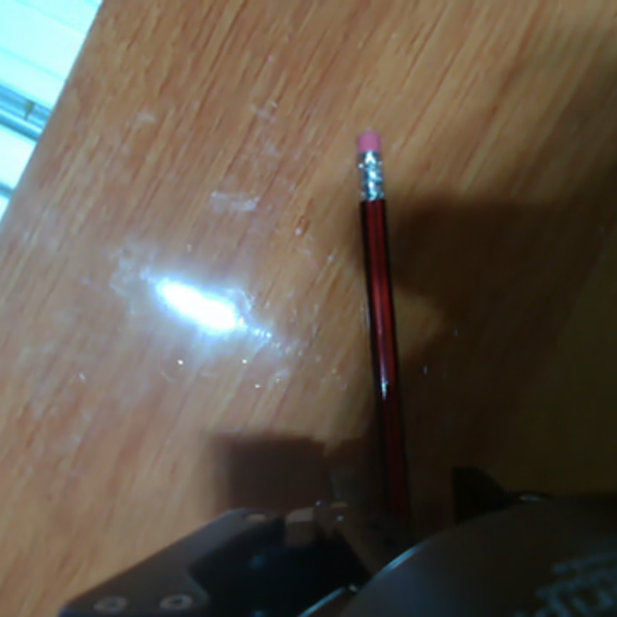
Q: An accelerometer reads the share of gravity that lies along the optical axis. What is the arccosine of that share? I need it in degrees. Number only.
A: 3
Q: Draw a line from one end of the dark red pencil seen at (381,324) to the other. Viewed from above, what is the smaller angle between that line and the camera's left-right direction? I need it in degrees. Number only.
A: 85
